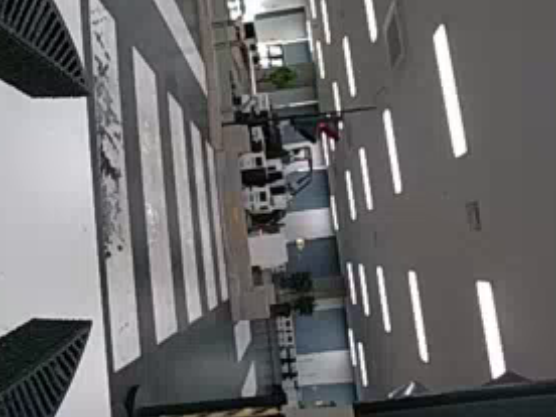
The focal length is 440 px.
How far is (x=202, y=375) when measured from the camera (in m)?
4.205

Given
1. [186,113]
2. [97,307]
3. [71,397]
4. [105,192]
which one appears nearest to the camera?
[71,397]

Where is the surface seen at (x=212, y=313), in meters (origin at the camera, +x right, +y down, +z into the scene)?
(-0.772, 1.223, 5.076)

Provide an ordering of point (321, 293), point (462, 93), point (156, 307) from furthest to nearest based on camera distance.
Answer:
1. point (321, 293)
2. point (462, 93)
3. point (156, 307)

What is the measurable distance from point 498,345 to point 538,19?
102.43 inches

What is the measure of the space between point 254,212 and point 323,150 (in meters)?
3.564

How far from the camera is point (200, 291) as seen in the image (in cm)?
457.2

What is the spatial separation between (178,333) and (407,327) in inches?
174.29

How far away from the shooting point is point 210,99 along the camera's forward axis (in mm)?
6635

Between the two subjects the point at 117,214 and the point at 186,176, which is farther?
the point at 186,176

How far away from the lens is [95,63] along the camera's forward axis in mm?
2515

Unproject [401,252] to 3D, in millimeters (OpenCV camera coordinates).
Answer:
(1887, 681, 6882)

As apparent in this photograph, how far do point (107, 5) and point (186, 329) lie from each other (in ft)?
8.730

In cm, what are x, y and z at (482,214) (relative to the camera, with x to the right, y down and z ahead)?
(176.4, 5.2, 392.1)

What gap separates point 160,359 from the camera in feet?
10.000

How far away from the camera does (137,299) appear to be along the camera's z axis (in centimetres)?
276.8

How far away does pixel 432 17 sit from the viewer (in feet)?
14.907

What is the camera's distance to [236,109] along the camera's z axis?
701.2 cm

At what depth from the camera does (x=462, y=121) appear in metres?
4.103

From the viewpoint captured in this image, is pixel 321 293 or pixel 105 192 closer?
pixel 105 192

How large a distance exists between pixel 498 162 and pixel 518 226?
0.540 meters

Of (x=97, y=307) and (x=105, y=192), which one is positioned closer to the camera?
(x=97, y=307)

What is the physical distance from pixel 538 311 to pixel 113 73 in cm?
335.5
